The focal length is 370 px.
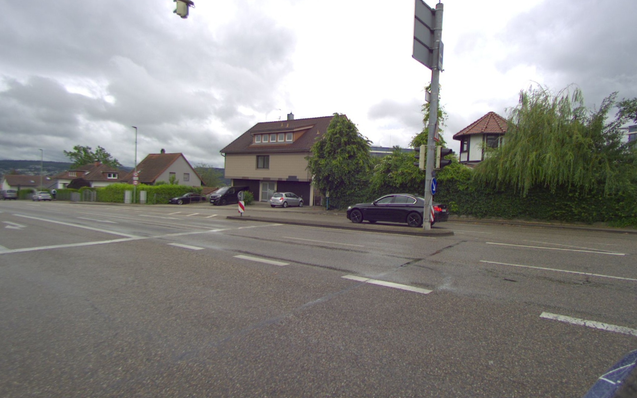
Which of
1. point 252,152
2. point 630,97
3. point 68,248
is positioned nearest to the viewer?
point 68,248

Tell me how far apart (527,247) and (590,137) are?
1371cm

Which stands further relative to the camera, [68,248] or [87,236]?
[87,236]

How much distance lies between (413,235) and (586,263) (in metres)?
5.21

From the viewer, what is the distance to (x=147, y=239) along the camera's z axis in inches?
427

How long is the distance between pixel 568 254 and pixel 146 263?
9.54 metres

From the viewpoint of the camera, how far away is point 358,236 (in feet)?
37.3

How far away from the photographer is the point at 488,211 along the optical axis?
76.6 ft

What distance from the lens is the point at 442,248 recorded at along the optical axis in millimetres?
9183

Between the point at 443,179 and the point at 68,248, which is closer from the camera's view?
the point at 68,248

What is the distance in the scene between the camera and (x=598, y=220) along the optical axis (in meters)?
19.3

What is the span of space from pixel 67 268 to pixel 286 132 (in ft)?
114

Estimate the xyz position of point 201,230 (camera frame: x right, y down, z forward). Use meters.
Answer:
(-4.28, 1.11, 13.32)

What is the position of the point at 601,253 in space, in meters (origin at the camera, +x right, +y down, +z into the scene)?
(6.66, 1.24, 8.62)

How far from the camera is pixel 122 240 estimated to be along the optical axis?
1060 centimetres

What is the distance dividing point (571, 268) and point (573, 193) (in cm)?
1559

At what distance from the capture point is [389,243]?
10.2 metres

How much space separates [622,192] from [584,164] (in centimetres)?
212

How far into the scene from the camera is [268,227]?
563 inches

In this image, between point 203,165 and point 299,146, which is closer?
point 299,146

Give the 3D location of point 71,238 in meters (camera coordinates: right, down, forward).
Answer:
(-7.66, 1.16, 11.34)

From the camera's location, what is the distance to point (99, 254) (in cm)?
838

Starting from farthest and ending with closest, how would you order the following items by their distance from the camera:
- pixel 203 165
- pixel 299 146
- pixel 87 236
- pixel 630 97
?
1. pixel 203 165
2. pixel 299 146
3. pixel 630 97
4. pixel 87 236
